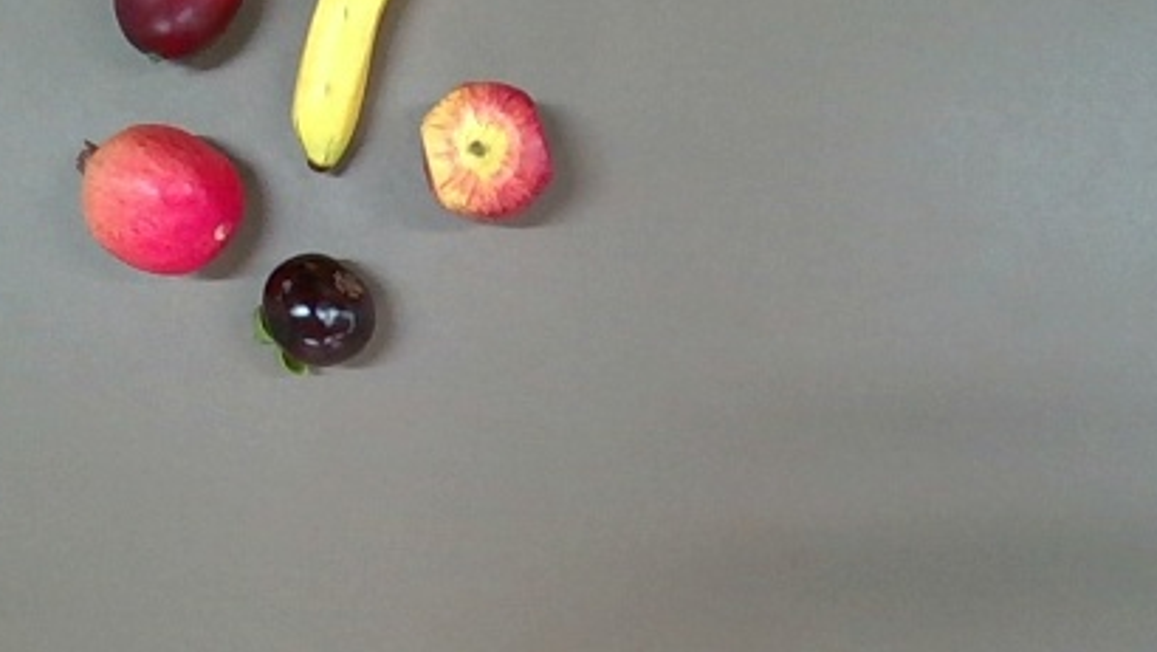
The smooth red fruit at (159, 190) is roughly 79 millimetres across.
